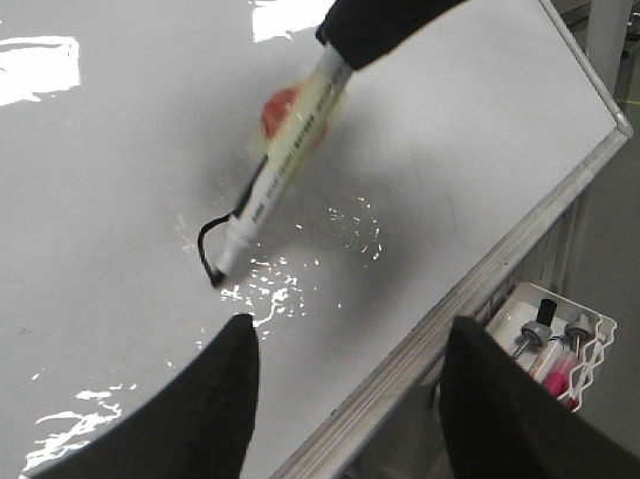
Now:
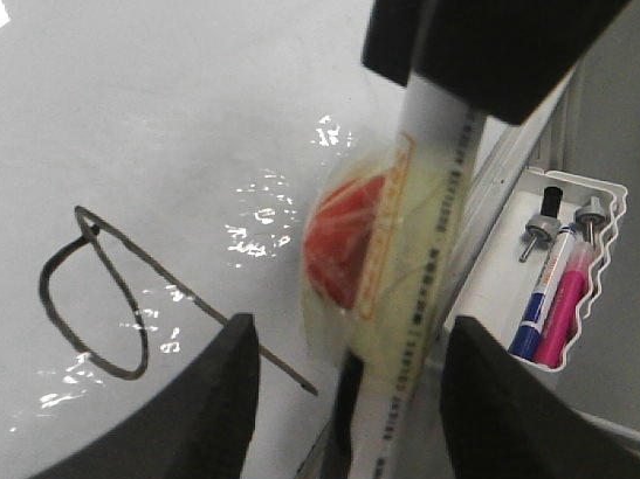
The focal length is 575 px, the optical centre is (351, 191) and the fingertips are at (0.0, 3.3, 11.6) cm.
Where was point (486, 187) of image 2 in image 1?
[492, 264]
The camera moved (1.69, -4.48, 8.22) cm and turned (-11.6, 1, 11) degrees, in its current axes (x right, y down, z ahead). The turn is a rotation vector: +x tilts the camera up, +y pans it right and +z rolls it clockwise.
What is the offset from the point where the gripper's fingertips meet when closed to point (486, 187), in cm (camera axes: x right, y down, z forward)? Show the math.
In image 1: (492, 264)
Lens distortion: small
Without the rotation = (492, 264) rotated by (11.6, -1, -11) degrees = (481, 121)
Parallax in y = 121 - 187 = -66 px
Pixels from centre = 121 - 191 = -70 px
Depth = (focal length * move down - pixels from centre * move ahead) / parallax = (575 * (-4.48) - (-70) * 8.22) / (-66) = (-2576 - (-575.4)) / (-66) = -2000.6 / (-66) = 30.3 cm
Right of the camera = (x - centre x) * depth / focal length = (486 - 351) * 30.3 / 575 = 7.1 cm
Down from the camera = (y - centre y) * depth / focal length = (187 - 191) * 30.3 / 575 = -0.2 cm
Offset = (right, down, depth) - fingertips = (7.1, -0.2, 30.3) - (0.0, 3.3, 11.6) = (7.1, -3.5, 18.7) cm
Would the fingertips close on that exact spot? no
